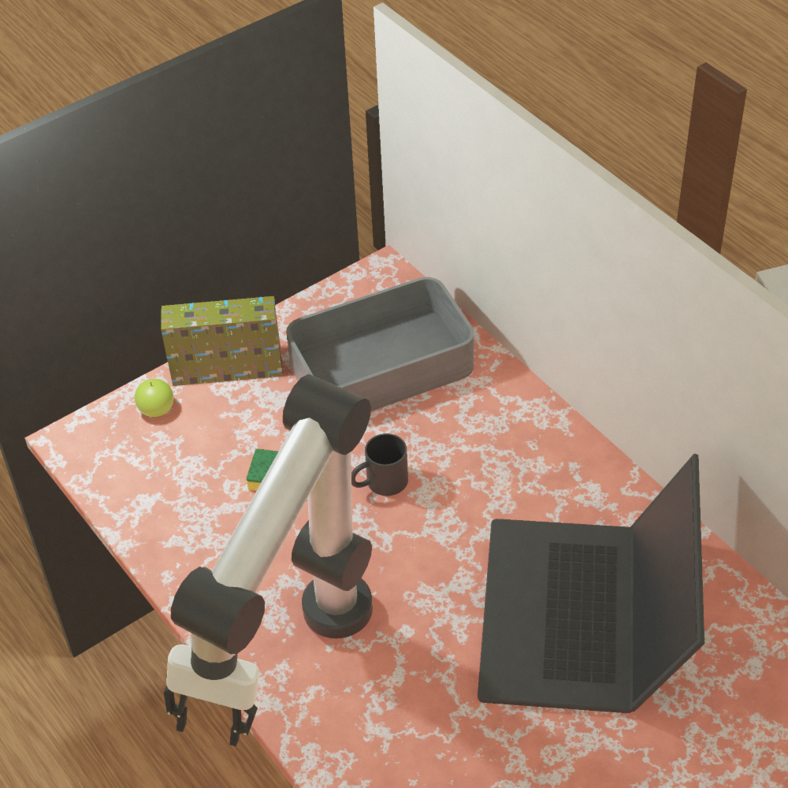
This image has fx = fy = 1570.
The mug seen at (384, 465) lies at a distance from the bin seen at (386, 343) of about 37 centimetres.
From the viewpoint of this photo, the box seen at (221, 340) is 283 centimetres away.
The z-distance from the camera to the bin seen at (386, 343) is 296 centimetres.
